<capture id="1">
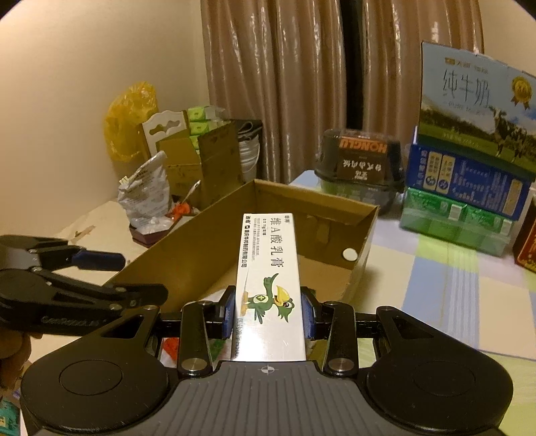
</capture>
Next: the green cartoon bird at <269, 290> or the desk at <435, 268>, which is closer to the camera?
green cartoon bird
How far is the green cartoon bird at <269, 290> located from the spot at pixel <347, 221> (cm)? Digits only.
25.4
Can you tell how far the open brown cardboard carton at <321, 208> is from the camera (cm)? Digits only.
36.6
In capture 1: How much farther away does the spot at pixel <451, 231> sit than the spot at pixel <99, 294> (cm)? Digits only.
29.2
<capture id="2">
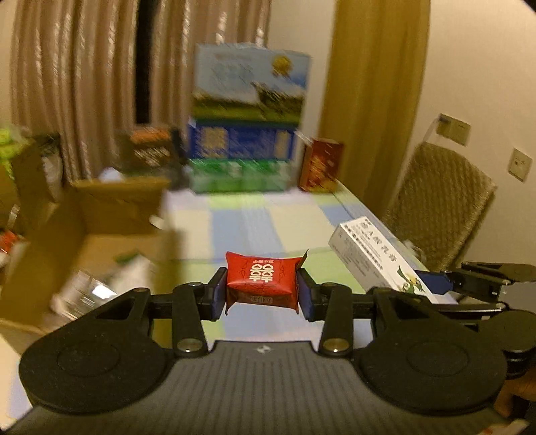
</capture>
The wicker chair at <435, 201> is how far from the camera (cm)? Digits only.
82.1
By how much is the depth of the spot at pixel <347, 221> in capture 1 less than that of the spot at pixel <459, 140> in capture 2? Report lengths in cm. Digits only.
37.9
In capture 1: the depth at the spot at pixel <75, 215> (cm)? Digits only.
118.4
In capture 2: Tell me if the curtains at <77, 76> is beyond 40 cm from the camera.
Yes.
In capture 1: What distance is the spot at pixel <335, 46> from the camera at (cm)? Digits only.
109.6
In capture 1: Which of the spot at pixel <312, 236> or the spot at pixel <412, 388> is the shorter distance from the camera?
spot at pixel <412, 388>
